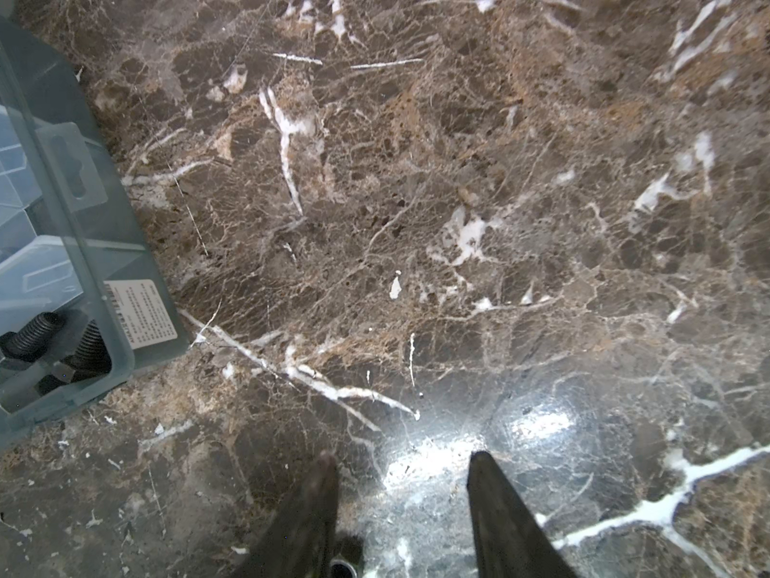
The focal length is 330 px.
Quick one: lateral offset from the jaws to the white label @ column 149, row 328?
Left: 5.3 inches

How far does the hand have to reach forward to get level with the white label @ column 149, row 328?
3.2 inches

